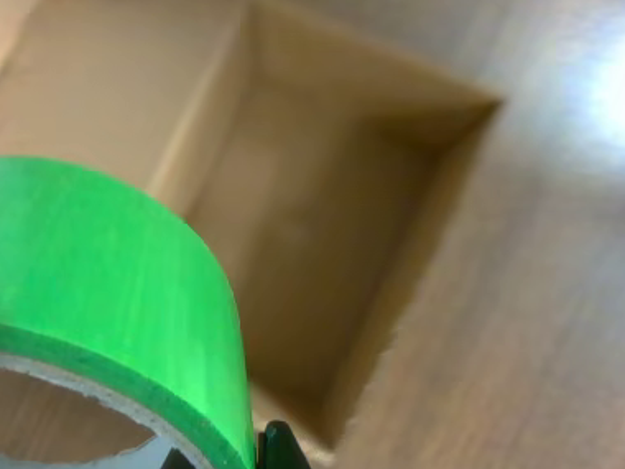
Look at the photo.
The spot at pixel [416, 222] appears at a camera distance of 36 centimetres.
The estimated distance from the spot at pixel [449, 247] to the spot at pixel [486, 321] is 5 centimetres.
Seen from the camera, the spot at pixel [449, 247] lies at a depth of 36 centimetres.
The camera is separated from the spot at pixel [259, 389] by 34 centimetres.
The camera sees the spot at pixel [486, 321] at a depth of 36 centimetres.
The spot at pixel [273, 157] has a depth from the camera of 36 centimetres.
